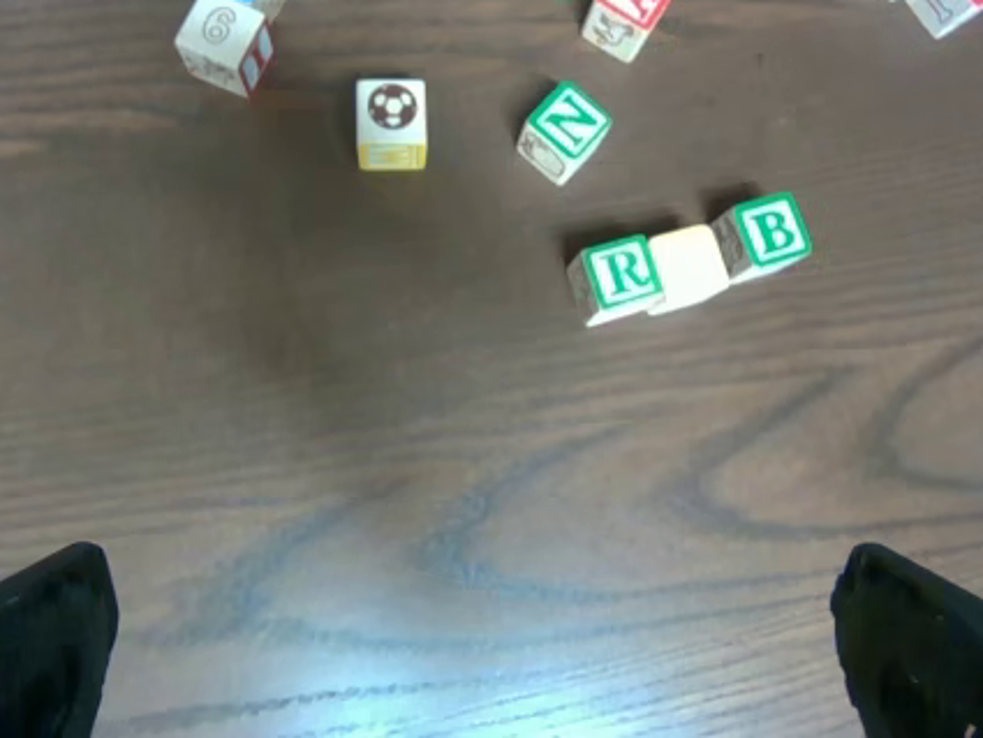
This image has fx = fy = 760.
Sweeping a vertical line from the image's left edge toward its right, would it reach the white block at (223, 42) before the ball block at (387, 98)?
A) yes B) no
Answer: A
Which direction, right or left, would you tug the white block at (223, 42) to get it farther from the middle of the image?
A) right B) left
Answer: B
